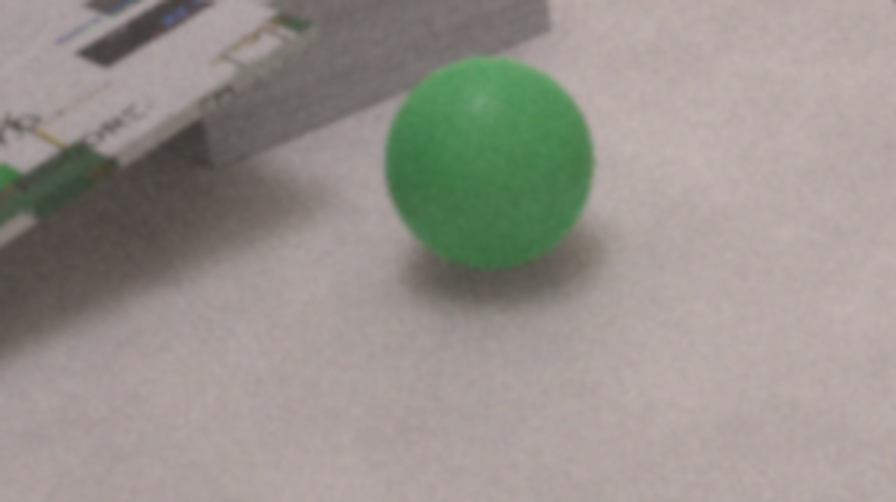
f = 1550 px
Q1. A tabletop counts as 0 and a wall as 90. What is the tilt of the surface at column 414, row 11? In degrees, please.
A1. 90

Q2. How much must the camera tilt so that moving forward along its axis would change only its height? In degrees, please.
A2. 62

